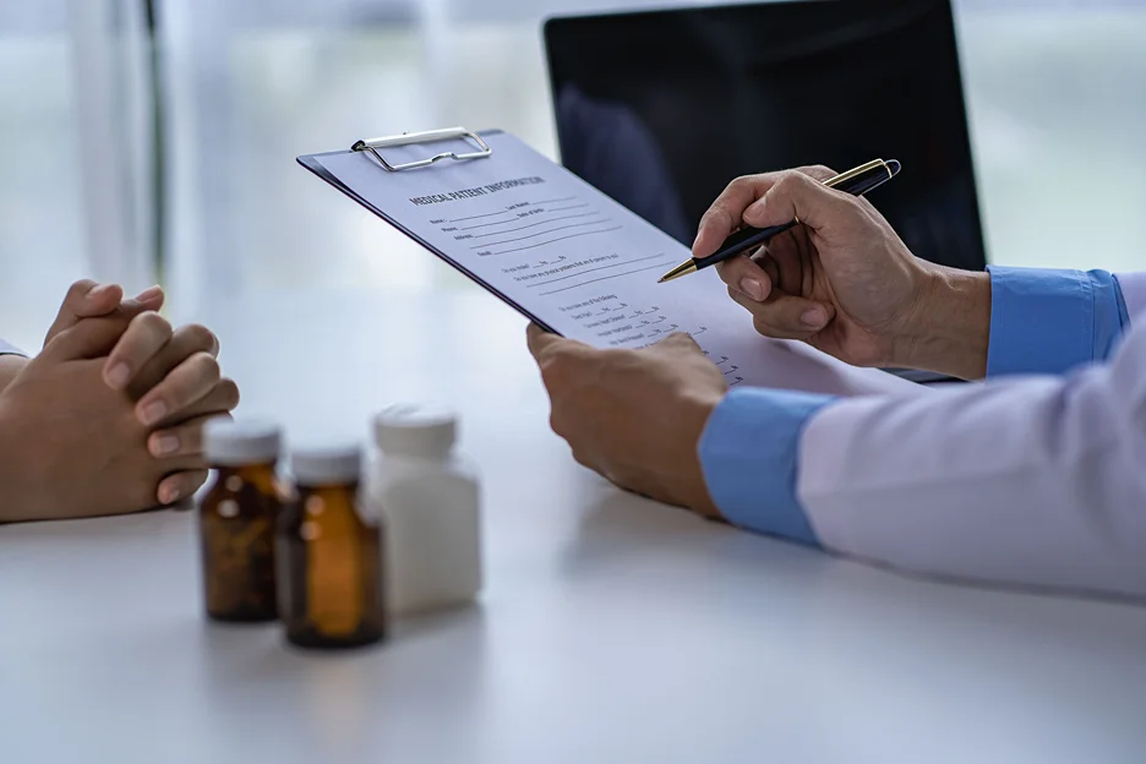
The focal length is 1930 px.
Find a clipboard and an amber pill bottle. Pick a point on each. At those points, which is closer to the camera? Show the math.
Clipboard: at (567, 255), depth ~ 97.0 cm
Amber pill bottle: at (240, 520), depth ~ 69.9 cm
Comparison: 69.9 < 97.0
Closer: amber pill bottle
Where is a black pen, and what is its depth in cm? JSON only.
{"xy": [762, 235], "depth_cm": 100.5}
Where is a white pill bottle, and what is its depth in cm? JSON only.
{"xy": [426, 509], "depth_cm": 70.6}
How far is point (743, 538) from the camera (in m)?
0.80
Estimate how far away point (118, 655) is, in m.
0.70
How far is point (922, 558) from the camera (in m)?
0.75
